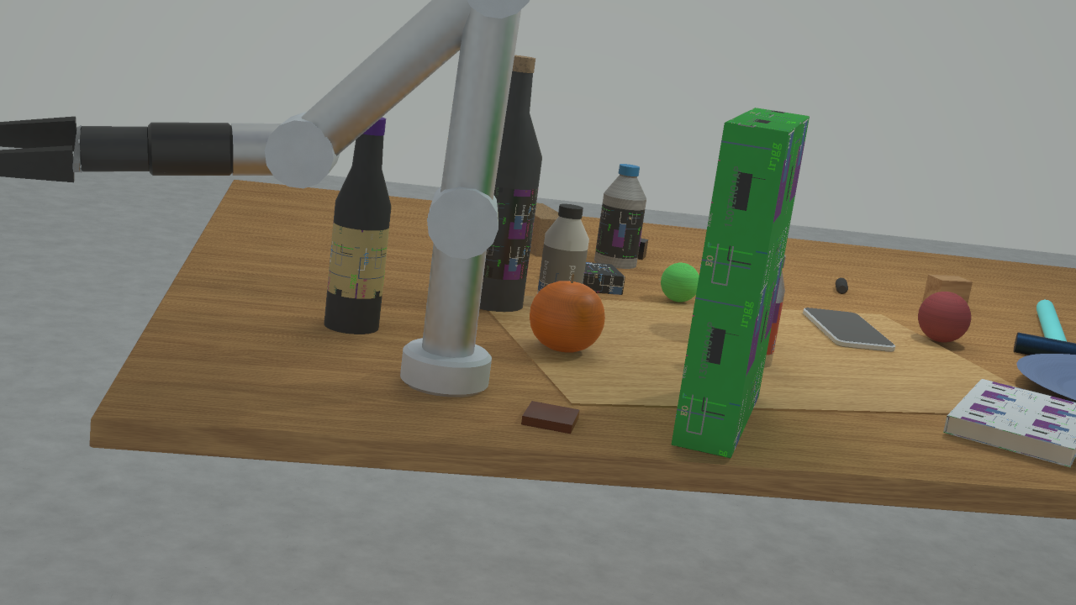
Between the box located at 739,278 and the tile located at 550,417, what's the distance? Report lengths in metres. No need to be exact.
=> 0.2
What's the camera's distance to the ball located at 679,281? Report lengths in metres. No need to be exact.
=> 1.7
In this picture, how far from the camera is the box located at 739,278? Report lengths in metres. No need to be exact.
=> 1.1
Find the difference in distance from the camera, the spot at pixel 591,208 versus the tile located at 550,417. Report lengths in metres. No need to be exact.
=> 4.8
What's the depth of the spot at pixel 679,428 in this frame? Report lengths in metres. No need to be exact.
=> 1.2
